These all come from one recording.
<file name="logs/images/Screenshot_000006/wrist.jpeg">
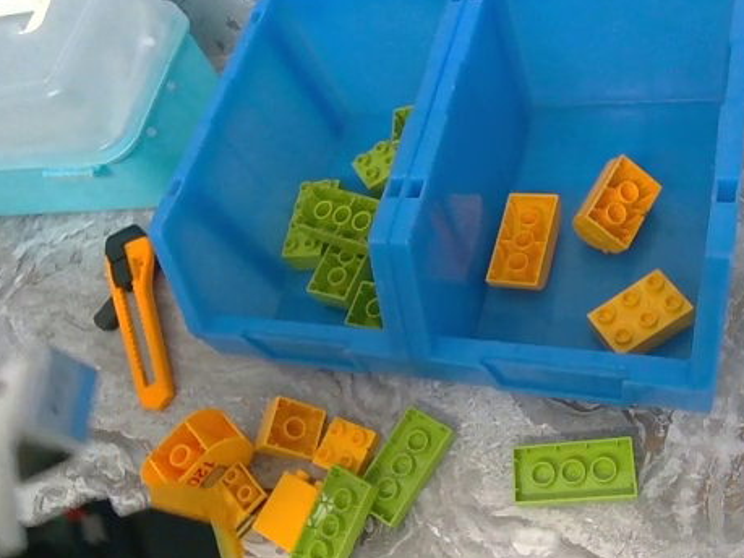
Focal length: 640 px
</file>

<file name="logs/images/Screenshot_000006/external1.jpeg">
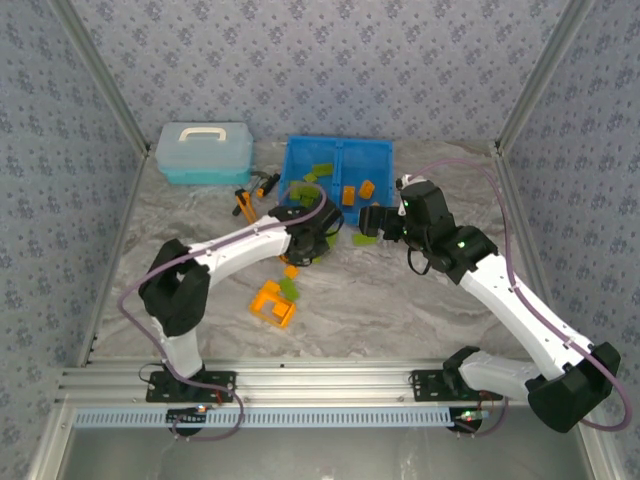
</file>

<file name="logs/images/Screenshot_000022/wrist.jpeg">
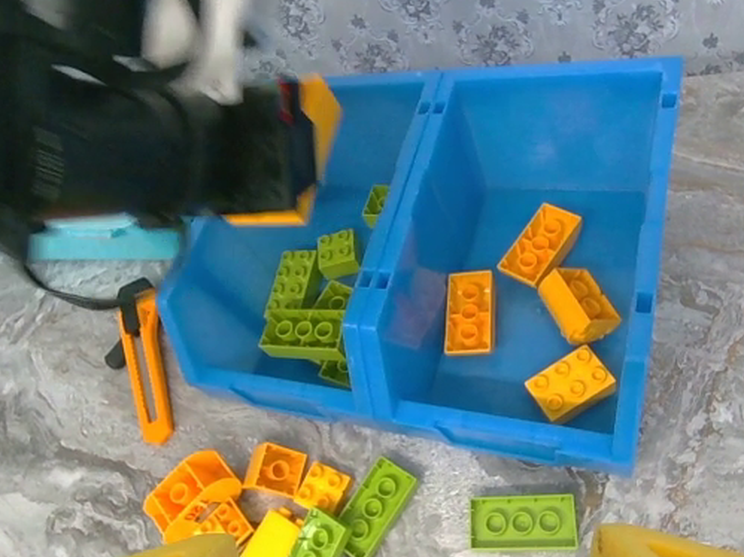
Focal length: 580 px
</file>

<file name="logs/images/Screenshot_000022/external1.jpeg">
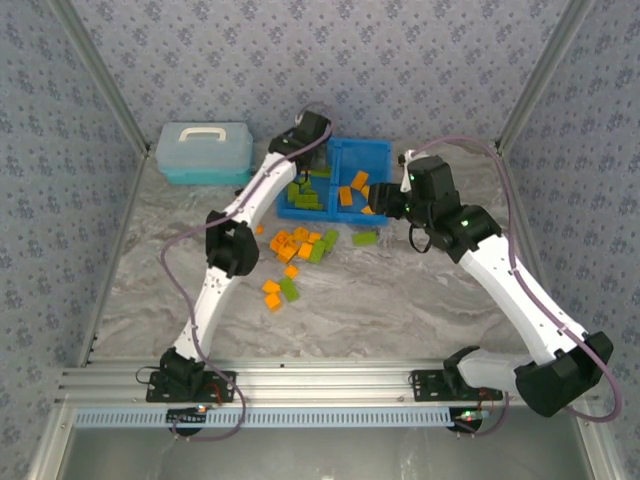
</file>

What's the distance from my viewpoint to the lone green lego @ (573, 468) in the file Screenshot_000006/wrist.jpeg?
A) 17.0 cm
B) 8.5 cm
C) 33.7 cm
C)
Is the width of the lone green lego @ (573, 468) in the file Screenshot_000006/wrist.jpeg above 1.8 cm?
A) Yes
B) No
A)
